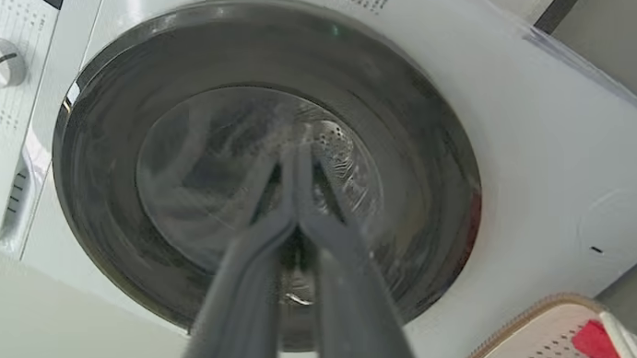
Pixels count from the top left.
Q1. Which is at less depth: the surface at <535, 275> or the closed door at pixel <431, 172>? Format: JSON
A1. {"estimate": "closed door at pixel <431, 172>"}

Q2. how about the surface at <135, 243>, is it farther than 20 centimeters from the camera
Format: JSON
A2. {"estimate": true}

